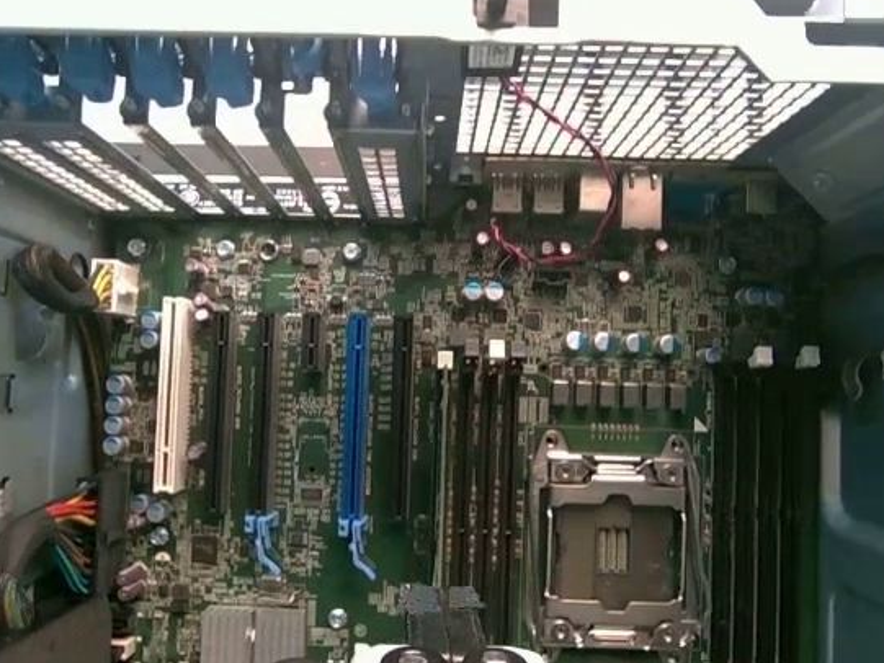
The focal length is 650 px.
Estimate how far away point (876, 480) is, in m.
0.256
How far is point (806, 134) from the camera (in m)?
0.223
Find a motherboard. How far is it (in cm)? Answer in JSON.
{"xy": [363, 412], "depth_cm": 28.8}
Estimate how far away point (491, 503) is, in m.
0.287
